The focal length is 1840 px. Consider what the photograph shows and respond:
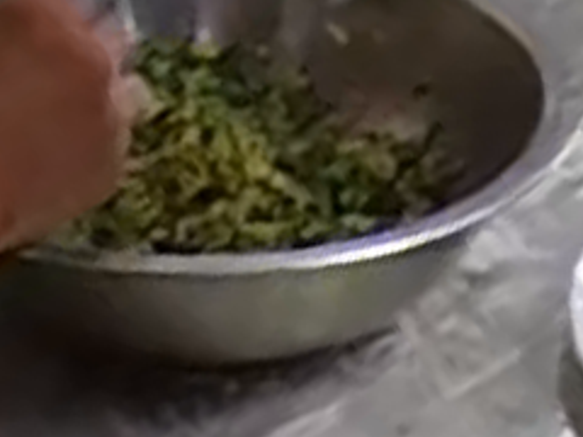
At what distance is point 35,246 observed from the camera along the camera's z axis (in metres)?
0.61

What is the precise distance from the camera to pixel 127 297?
24.61 inches

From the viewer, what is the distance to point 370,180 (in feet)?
2.55

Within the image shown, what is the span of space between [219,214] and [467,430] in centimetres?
13.0

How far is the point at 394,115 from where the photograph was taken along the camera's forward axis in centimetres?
78.9

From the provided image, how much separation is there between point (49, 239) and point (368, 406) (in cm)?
14.5

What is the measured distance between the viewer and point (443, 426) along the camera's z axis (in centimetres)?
67.7

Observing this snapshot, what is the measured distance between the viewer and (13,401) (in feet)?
2.15

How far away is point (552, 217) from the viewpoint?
802mm

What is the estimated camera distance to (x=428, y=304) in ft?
2.36

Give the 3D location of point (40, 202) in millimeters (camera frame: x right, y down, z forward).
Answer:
(-86, -6, 624)

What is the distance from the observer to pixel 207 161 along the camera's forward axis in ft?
2.40

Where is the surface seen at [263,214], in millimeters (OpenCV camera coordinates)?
(-11, -1, 724)

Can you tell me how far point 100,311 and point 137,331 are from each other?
0.075 ft

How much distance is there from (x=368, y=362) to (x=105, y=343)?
10.6 cm

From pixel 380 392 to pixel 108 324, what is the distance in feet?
0.37

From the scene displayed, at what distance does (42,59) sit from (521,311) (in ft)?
0.82

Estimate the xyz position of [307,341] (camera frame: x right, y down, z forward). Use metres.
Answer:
(0.006, 0.046, 0.686)
